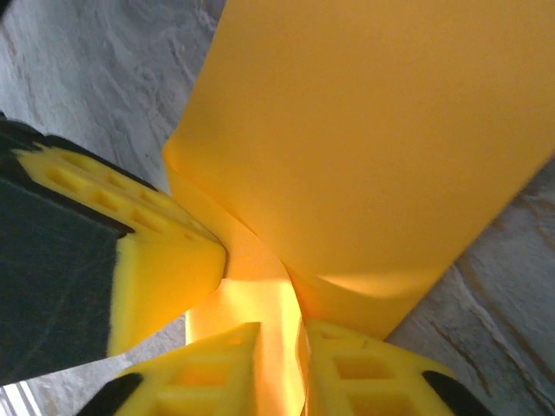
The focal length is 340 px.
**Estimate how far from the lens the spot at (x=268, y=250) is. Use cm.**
10.5 cm, roughly.

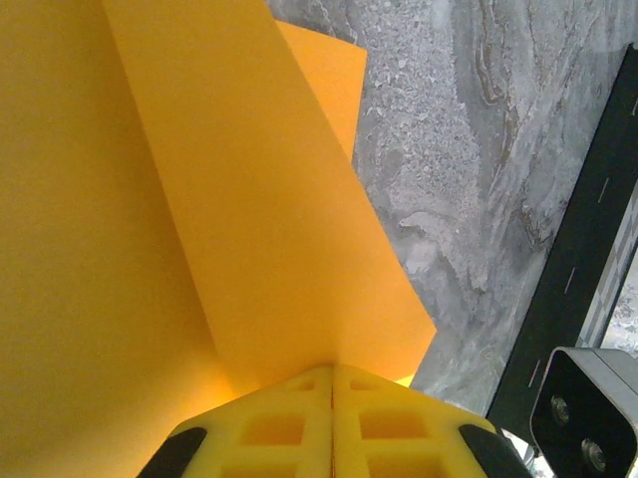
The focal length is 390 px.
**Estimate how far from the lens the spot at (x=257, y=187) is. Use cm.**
7.2 cm, roughly.

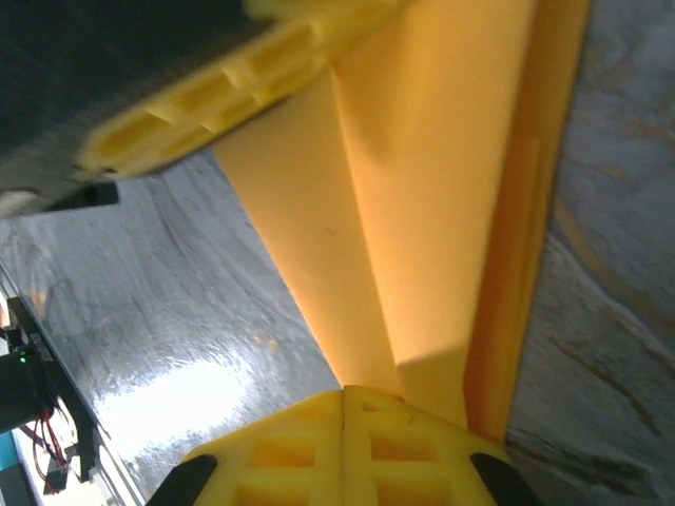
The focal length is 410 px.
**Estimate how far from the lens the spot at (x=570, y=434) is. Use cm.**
6.7 cm, roughly.

